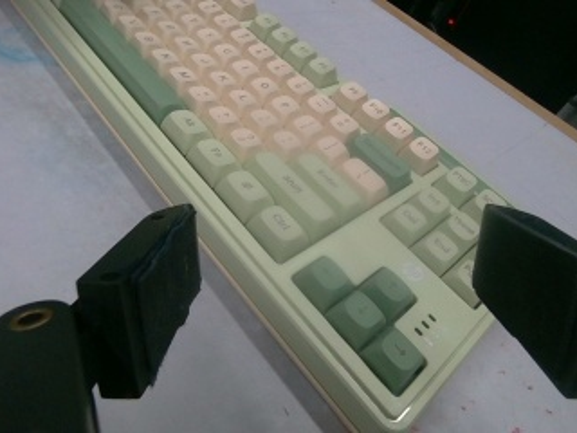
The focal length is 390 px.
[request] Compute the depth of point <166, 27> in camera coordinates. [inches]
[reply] 9.5 inches
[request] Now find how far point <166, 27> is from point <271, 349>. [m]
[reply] 0.200 metres
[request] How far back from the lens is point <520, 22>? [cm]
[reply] 152.2 centimetres
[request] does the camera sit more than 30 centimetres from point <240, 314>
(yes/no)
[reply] no
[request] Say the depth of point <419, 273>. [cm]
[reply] 17.0 centimetres
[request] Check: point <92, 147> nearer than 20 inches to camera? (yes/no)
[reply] yes
